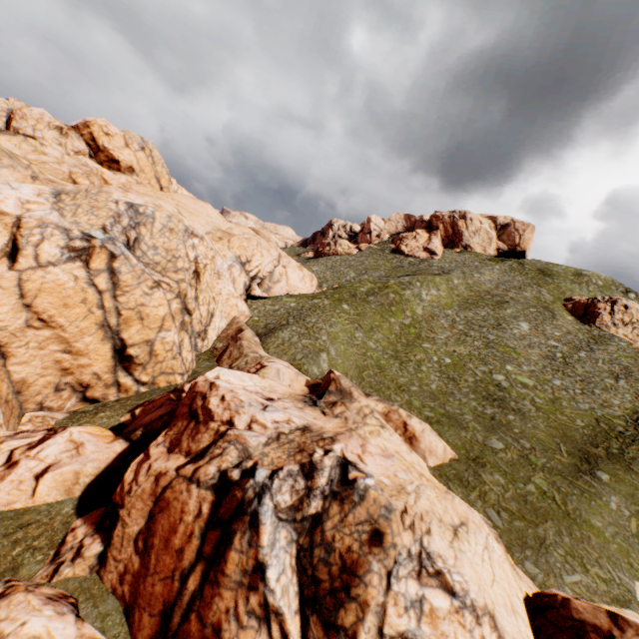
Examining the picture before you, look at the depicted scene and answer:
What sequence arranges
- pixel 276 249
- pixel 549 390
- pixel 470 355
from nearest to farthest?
1. pixel 549 390
2. pixel 470 355
3. pixel 276 249

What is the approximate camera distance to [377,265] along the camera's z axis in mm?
76750

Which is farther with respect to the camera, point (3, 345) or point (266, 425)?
point (3, 345)

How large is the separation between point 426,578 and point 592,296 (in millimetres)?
77816

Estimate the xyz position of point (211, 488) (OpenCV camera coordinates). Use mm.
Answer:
(-4249, 6638, 12531)

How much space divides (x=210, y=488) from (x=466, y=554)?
9.57m

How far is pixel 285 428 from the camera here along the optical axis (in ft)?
50.3

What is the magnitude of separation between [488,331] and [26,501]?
4993 centimetres

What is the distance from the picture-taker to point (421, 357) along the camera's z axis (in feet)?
127

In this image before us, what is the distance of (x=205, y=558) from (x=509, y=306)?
58853 millimetres

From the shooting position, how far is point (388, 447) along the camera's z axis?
20516 mm

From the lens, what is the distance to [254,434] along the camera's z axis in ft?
47.2

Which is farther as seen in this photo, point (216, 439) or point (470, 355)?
point (470, 355)

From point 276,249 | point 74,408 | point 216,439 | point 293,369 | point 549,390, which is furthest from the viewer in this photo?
point 276,249

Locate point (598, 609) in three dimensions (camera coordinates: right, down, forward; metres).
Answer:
(8.99, 9.35, 10.30)

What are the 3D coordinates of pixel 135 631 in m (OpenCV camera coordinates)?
(-6.34, 10.73, 10.99)

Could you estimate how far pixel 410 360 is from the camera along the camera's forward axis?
3769 cm

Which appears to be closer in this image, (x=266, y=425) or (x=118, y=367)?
(x=266, y=425)

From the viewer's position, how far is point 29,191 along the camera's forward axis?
2058cm

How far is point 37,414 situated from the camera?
20734 millimetres

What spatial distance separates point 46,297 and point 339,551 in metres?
21.7

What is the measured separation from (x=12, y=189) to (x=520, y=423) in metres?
41.2

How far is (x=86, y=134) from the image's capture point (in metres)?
39.1
